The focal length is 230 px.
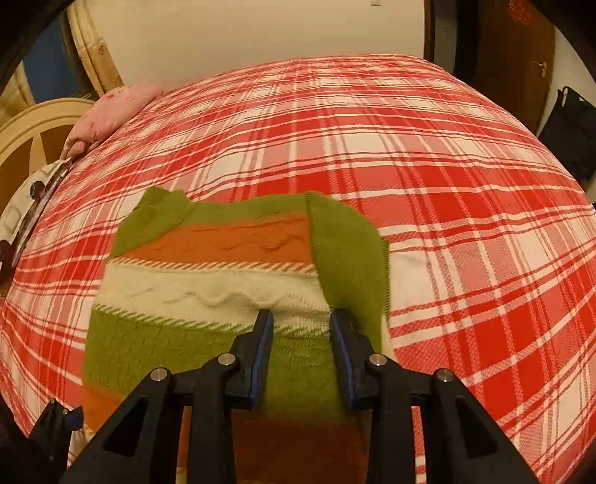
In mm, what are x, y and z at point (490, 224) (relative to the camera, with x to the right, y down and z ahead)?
(178, -30, 158)

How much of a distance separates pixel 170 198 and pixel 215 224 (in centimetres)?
7.7

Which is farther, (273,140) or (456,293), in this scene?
(273,140)

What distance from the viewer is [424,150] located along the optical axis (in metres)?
0.22

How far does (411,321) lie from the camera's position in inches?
5.08

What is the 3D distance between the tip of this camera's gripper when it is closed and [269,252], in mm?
43

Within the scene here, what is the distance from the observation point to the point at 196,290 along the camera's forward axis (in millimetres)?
122

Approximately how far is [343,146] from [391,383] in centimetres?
23.2

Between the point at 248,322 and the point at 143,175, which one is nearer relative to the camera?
the point at 248,322

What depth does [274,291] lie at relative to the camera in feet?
0.39

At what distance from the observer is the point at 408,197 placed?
183mm

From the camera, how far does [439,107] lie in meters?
0.30

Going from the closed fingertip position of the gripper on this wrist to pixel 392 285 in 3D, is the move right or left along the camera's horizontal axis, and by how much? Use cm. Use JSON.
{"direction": "right", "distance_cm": 6.0}

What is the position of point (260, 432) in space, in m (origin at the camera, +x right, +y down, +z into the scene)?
(-0.019, 0.086, 0.086)

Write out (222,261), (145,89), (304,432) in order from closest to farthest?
1. (304,432)
2. (222,261)
3. (145,89)

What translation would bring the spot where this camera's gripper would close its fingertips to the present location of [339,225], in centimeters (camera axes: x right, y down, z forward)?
(2.3, -5.5, 0.6)

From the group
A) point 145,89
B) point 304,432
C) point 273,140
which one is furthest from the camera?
point 145,89

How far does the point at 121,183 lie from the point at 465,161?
515 millimetres

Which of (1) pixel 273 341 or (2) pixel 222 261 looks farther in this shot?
(2) pixel 222 261

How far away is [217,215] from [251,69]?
0.90 meters

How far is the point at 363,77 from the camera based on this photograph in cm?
42.3

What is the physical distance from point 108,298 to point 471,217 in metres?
0.30

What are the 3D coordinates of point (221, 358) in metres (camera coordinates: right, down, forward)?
(-0.029, 0.038, 0.076)

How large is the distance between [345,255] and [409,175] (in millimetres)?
135

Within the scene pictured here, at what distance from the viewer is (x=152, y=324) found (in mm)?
106

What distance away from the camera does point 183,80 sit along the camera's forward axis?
39.22 inches

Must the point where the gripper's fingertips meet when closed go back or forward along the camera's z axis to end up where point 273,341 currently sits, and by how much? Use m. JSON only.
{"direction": "back", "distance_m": 0.021}
